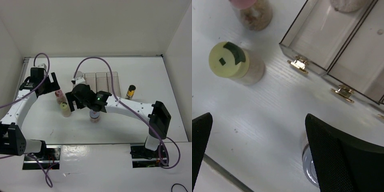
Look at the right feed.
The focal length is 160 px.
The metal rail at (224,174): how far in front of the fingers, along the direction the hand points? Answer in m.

0.006

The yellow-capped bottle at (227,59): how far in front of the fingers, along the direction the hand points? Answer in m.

0.086

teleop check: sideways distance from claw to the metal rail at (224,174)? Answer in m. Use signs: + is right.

-0.078

